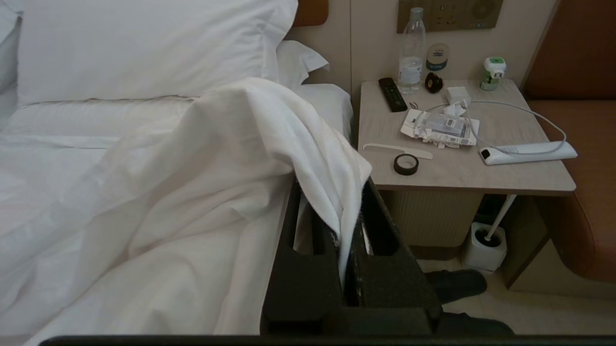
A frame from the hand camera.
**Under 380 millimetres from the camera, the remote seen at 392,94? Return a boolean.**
false

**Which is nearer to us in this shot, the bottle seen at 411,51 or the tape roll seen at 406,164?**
the tape roll

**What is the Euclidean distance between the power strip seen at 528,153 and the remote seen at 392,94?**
around 398 millimetres

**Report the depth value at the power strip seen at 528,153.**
around 715 millimetres

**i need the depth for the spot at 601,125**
around 852 millimetres

